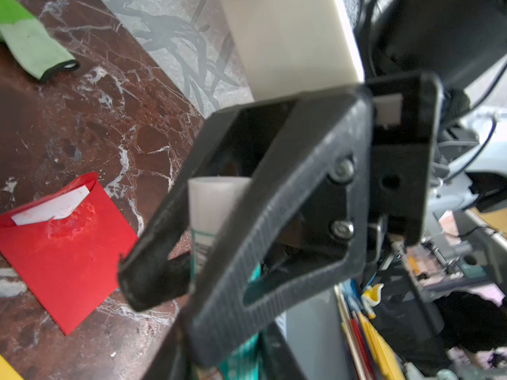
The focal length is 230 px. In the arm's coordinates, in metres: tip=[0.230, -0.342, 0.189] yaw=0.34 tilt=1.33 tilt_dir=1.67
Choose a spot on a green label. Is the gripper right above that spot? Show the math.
Green label: pixel (245, 364)
Spot straight below the gripper: (225, 318)
Gap right in the image ≈ -0.007 m (measured parallel to the ground, though from here the point appears right of the landing spot)
Gap up in the image ≈ -0.018 m
Image right, in the arm's axes = (cos(yaw), sin(yaw)) = (cos(0.34), sin(0.34)) = (0.943, 0.333)
Image up, in the arm's axes = (-sin(yaw), cos(yaw)) = (-0.333, 0.943)
Move = gap right × image right + gap up × image up = -0.007 × (0.943, 0.333) + (-0.018) × (-0.333, 0.943) = (-0.001, -0.019) m
Target = tip + move = (0.230, -0.342) + (-0.001, -0.019) = (0.229, -0.361) m
Length of the move = √((-0.001)² + (-0.019)²) = 0.019 m
Lined up (within 0.02 m)? 0.019 < 0.02, so yes
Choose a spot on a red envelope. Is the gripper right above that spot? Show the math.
Red envelope: pixel (62, 255)
Spot straight below the gripper: (225, 318)
Gap right in the image ≈ -0.047 m
Gap up in the image ≈ 0.077 m
Image right, in the arm's axes = (cos(yaw), sin(yaw)) = (cos(0.34), sin(0.34)) = (0.943, 0.333)
Image up, in the arm's axes = (-sin(yaw), cos(yaw)) = (-0.333, 0.943)
Move = gap right × image right + gap up × image up = -0.047 × (0.943, 0.333) + 0.077 × (-0.333, 0.943) = (-0.070, 0.057) m
Target = tip + move = (0.230, -0.342) + (-0.070, 0.057) = (0.160, -0.285) m
Length of the move = √((-0.070)² + 0.057²) = 0.090 m
Lined up (within 0.02 m)? 0.090 ≥ 0.02, so no
